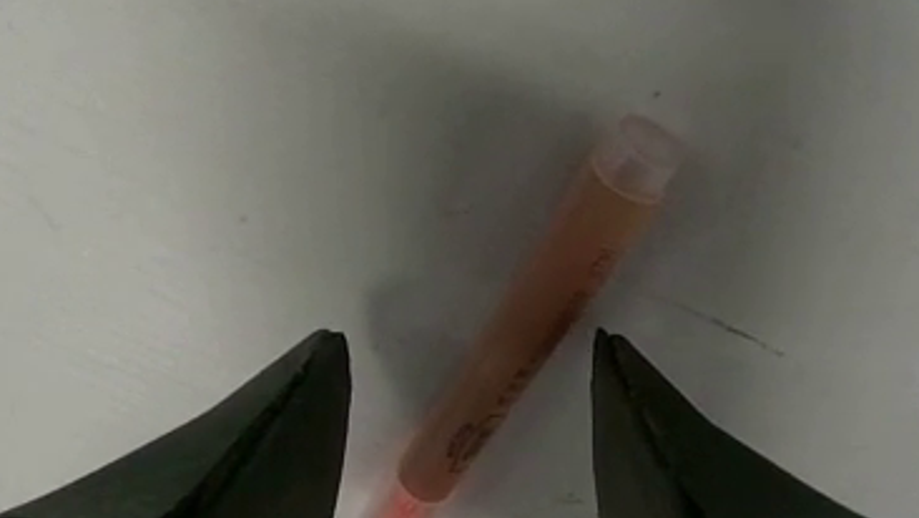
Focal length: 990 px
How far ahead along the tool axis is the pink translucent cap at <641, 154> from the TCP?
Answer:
1.0 cm
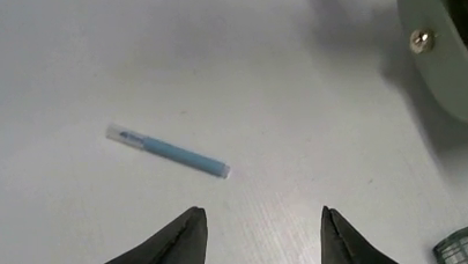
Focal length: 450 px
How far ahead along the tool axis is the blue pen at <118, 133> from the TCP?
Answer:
20.8 cm
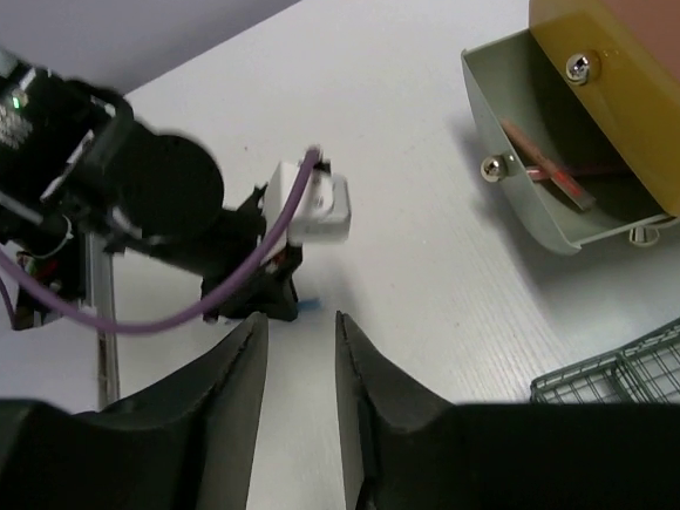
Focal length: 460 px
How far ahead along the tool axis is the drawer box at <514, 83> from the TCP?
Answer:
32.3 cm
